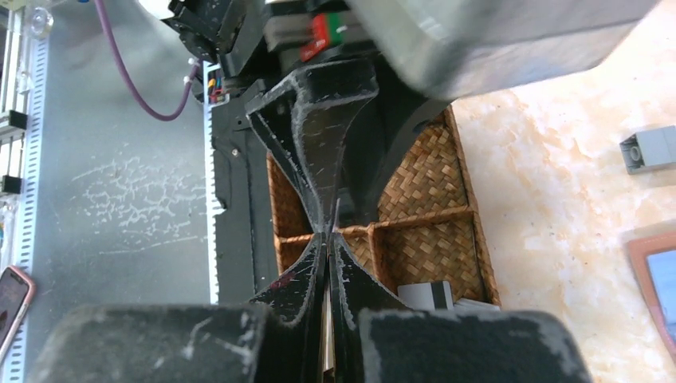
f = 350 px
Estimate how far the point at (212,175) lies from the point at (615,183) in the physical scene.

About 46.3 centimetres

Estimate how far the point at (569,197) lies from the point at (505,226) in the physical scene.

About 6.6 centimetres

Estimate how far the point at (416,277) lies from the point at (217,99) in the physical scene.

About 36.4 centimetres

